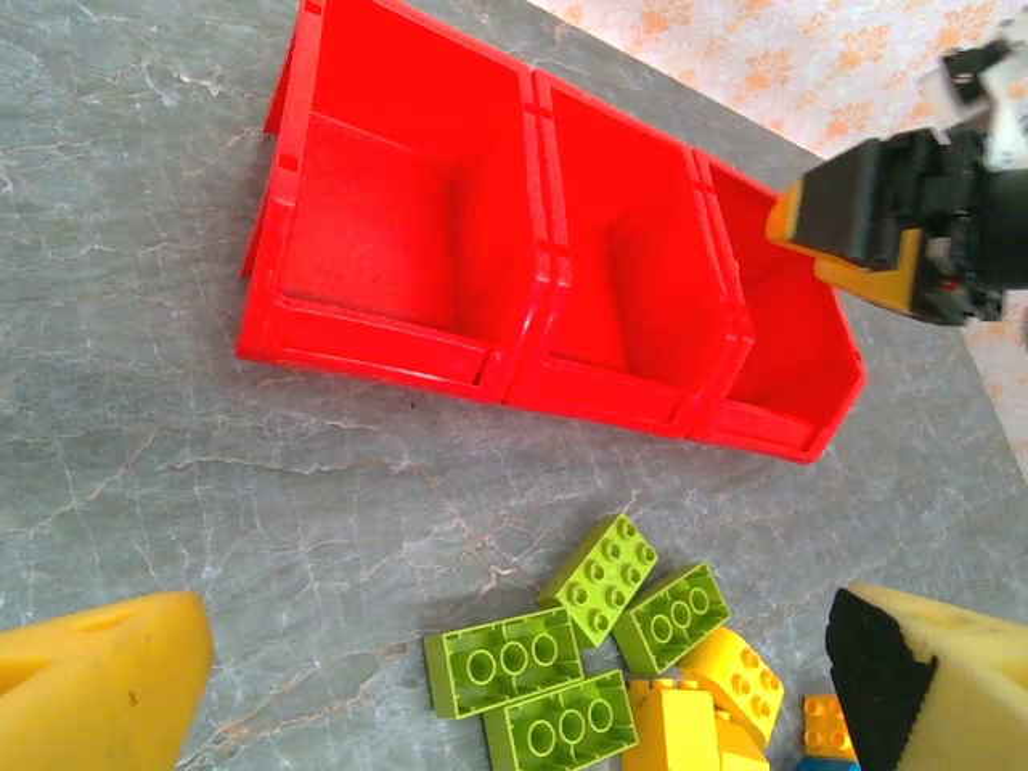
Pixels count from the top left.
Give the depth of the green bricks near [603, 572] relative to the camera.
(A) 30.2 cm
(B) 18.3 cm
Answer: A
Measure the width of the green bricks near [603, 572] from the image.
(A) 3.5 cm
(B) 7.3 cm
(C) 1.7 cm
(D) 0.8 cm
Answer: A
